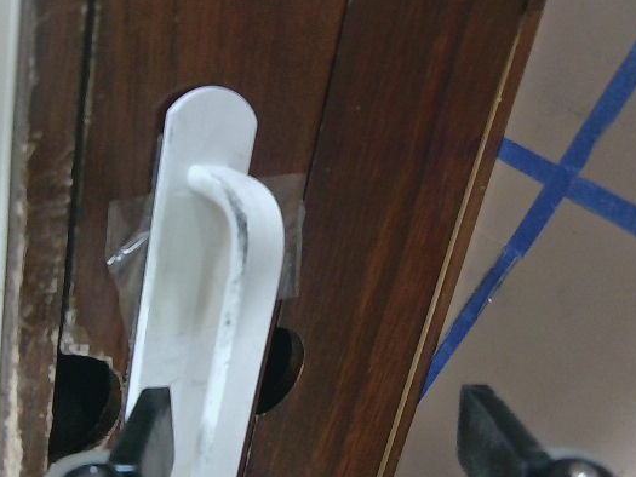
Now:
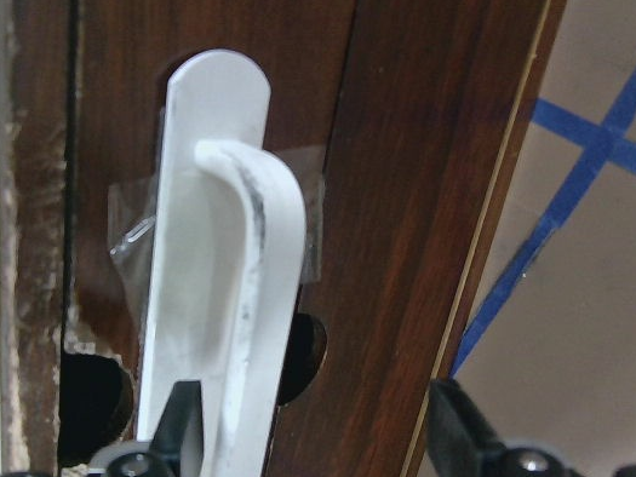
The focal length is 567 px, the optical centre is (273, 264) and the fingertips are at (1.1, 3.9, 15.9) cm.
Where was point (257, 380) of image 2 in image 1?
[236, 380]
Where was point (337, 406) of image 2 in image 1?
[312, 418]
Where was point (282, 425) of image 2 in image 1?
[259, 434]
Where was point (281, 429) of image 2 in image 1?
[258, 437]
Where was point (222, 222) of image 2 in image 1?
[209, 238]
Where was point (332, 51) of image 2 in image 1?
[314, 90]
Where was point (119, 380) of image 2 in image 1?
[108, 381]
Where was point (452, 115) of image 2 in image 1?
[424, 150]
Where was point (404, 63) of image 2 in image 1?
[379, 103]
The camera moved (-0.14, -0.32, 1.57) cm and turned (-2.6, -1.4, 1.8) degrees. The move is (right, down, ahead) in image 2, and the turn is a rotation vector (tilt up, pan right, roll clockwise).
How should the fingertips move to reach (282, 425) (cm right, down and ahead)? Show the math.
Same point in image 1: (259, 434)
Lens distortion: small
With the camera's turn undone = (259, 434) rotated by (2.6, 1.4, -1.8) degrees = (278, 406)
Parallax in y = 406 − 425 = -19 px
Pixels from centre = 406 − 264 = 142 px
Depth = (focal length × move down − pixels from centre × move ahead) / parallax = (567 × (-0.32) − 142 × 1.57) / (-19) = (-181.44 − 222.94) / (-19) = -404.38 / (-19) = 21.3 cm
Right of the camera = (x − centre x) × depth / focal length = (282 − 273) × 21.3 / 567 = 0.3 cm
Down from the camera = (y − centre y) × depth / focal length = (425 − 264) × 21.3 / 567 = 6.0 cm
From the fingertips = (right, down, depth) − fingertips = (0.3, 6.0, 21.3) − (1.1, 3.9, 15.9) = (-0.8, 2.1, 5.4) cm
Between the fingers? no
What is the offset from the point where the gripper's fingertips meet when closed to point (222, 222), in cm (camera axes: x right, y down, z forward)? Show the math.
Same point in image 1: (209, 238)
Lens distortion: small
With the camera's turn undone = (209, 238) rotated by (2.6, 1.4, -1.8) degrees = (222, 214)
Parallax in y = 214 − 222 = -8 px, too small to triangulate
Estimated depth ≈ 14.9 cm
Right of the camera = (x − centre x) × depth / focal length = (222 − 273) × 14.9 / 567 = -1.3 cm
Down from the camera = (y − centre y) × depth / focal length = (222 − 264) × 14.9 / 567 = -1.1 cm
From the fingertips = (right, down, depth) − fingertips = (-1.3, -1.1, 14.9) − (1.1, 3.9, 15.9) = (-2.4, -5.0, -1.0) cm
Between the fingers? no
